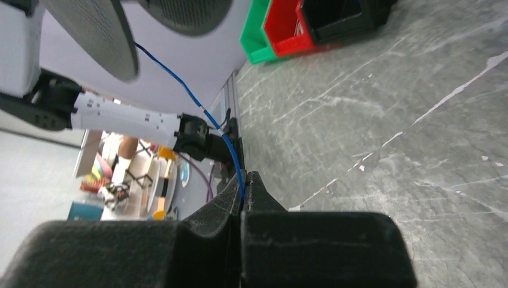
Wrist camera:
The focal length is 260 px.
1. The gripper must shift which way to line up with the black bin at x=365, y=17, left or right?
Right.
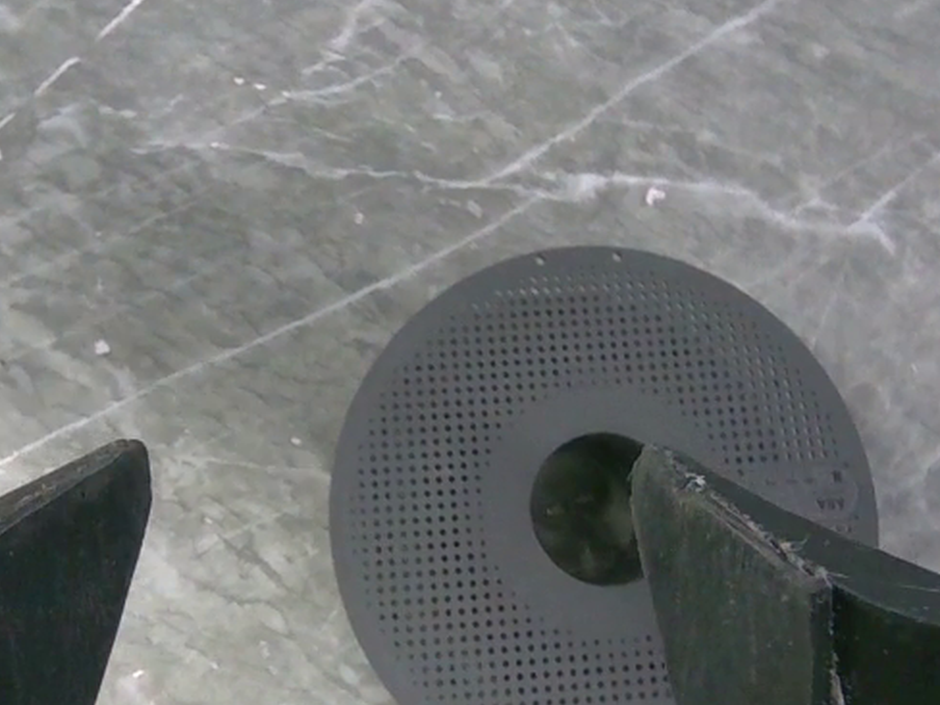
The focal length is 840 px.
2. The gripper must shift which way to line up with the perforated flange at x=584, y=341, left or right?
Right.
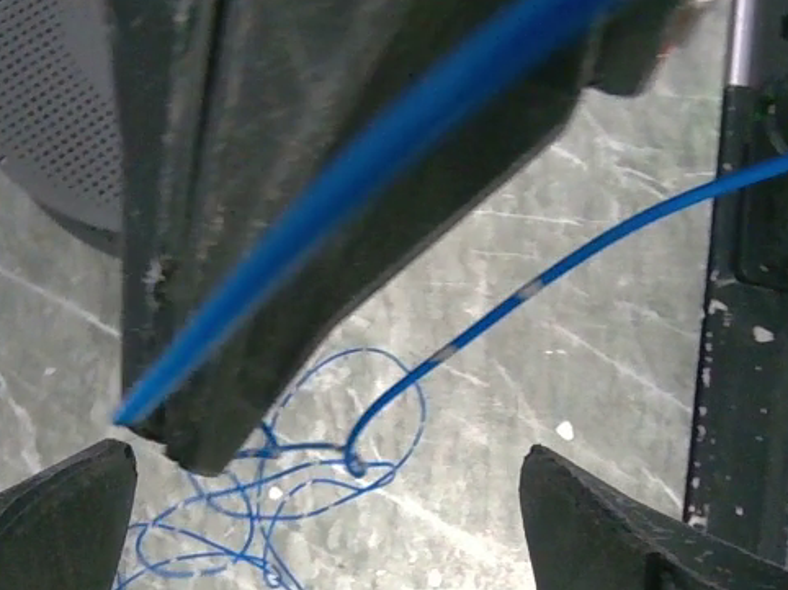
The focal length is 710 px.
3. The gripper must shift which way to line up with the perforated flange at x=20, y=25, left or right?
Left.
